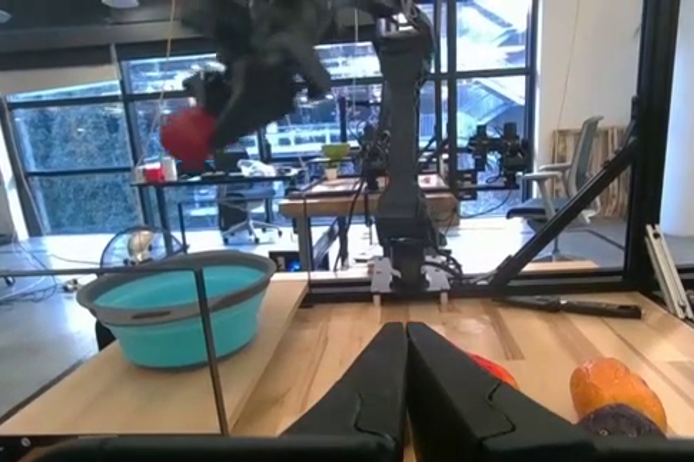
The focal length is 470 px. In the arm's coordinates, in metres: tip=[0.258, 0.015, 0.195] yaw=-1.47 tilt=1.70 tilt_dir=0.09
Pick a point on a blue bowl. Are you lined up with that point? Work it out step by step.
Blue bowl: pixel (143, 322)
Spot straight below the gripper: below the image
Gap right in the image: about -0.207 m
Gap up in the image: about 0.269 m
Image right, in the arm's axes = (cos(yaw), sin(yaw)) = (cos(-1.47), sin(-1.47)) = (0.101, -0.995)
Image up, in the arm's axes = (-sin(yaw), cos(yaw)) = (0.995, 0.101)
Move = gap right * image right + gap up * image up = -0.207 * (0.101, -0.995) + 0.269 * (0.995, 0.101) = (0.247, 0.233) m
Goal = tip + move = (0.258, 0.015) + (0.247, 0.233) = (0.505, 0.248) m
Distance to move = sqrt(0.247^2 + 0.233^2) = 0.340 m
Lined up (within 0.02 m)? 0.340 >= 0.02, so no
